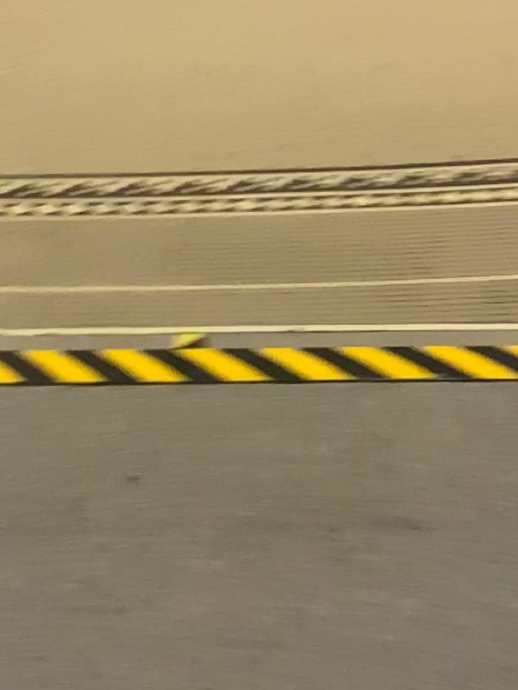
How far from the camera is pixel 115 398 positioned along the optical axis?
235cm

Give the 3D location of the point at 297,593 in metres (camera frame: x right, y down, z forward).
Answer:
(0.05, 0.33, 1.94)

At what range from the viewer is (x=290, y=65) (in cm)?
361

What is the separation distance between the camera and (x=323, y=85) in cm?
348

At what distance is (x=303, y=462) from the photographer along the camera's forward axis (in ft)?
7.19

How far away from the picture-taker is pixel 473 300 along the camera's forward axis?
258 centimetres

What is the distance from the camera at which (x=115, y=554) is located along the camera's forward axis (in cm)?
202

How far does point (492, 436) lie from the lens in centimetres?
223

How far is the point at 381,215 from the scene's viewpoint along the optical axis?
2.88m

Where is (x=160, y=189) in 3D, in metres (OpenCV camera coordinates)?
(-0.22, -0.34, 3.02)

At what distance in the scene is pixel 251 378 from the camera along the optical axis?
2.39 meters
